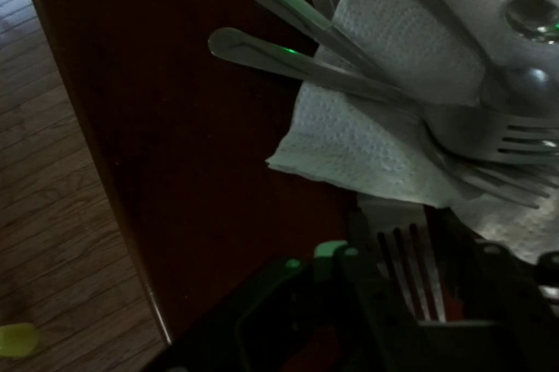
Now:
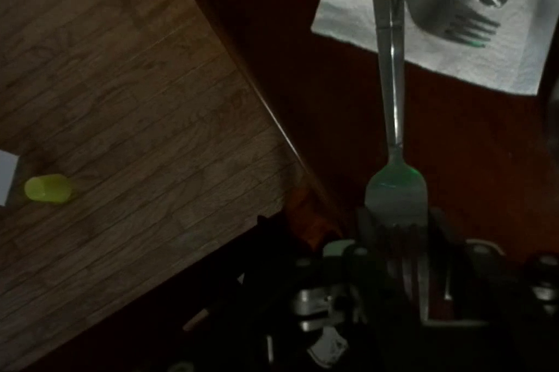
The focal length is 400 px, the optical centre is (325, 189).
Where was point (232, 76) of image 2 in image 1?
hidden
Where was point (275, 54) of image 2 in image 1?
[182, 233]
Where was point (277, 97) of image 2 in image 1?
[175, 299]
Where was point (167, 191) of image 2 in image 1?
[142, 351]
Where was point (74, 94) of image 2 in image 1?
[70, 236]
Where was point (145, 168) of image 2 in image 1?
[123, 322]
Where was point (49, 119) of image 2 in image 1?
[36, 261]
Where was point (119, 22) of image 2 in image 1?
hidden
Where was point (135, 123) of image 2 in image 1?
[124, 269]
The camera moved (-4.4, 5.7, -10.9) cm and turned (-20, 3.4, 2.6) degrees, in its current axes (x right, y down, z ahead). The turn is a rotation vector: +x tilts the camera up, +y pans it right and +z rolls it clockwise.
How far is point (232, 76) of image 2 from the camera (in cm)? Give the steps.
In image 1: hidden, so can't triangulate
Depth by eye ≈ 107.5 cm
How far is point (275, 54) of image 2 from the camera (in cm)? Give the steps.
In image 1: (182, 233)
Lens distortion: small
Without the rotation = (182, 233) rotated by (20, -3.4, -2.6) degrees = (150, 98)
Shift in x = 150 − 275 = -125 px
Pixels from centre = 150 − 325 = -175 px
Depth = (focal length × move right − pixels from centre × move ahead) ÷ shift = (400 × (-4.4) − (-175) × (-10.9)) ÷ (-125) = (-1760 − 1907.5) ÷ (-125) = -3667.5 ÷ (-125) = 29.3 cm
